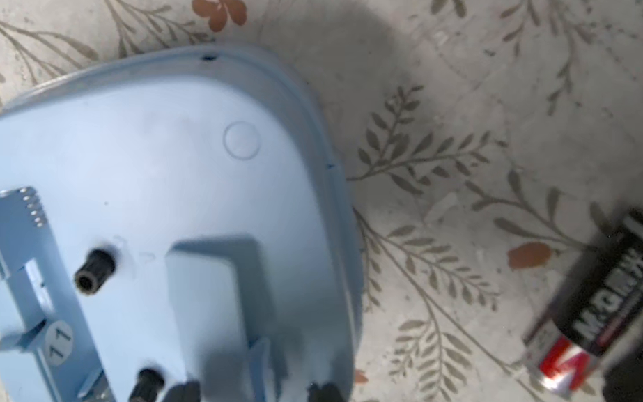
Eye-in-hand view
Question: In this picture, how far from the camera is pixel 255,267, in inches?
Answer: Approximately 3.8 in.

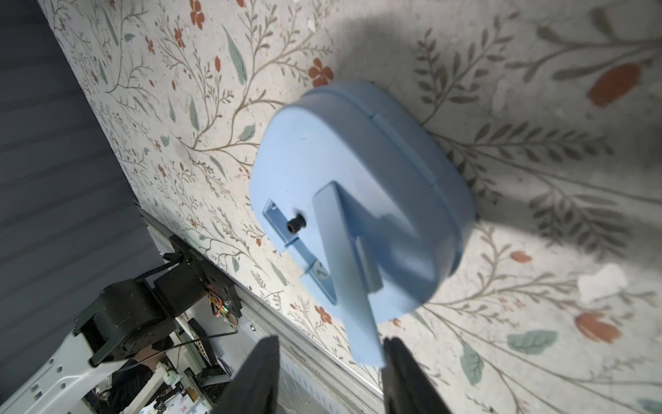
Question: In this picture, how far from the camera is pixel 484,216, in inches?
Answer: Approximately 4.4 in.

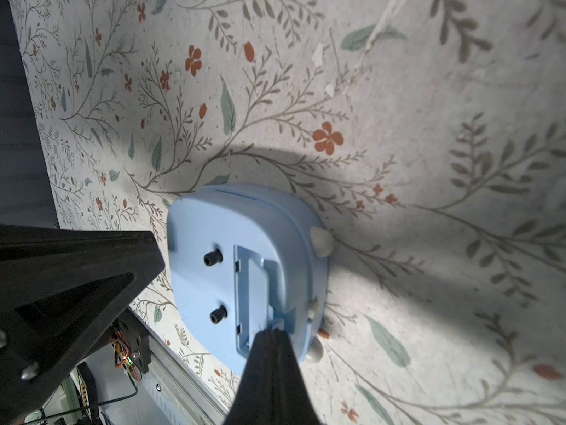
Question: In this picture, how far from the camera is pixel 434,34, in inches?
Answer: Approximately 3.3 in.

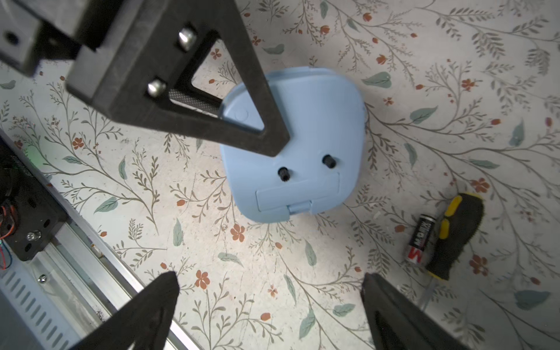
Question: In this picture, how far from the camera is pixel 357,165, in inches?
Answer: Approximately 4.8 in.

